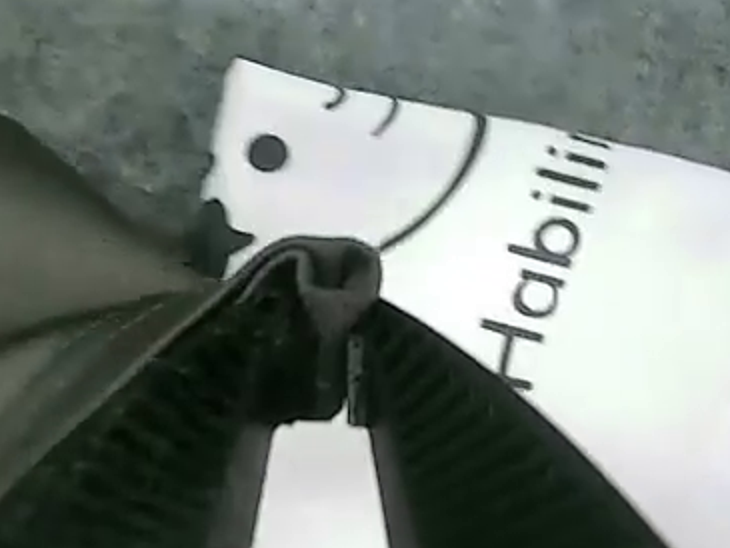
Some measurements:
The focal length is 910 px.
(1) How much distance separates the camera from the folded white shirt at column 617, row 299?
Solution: Looks like 242 millimetres.
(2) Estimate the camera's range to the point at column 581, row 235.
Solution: Around 238 millimetres.
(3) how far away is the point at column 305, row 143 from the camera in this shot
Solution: That's 225 millimetres.
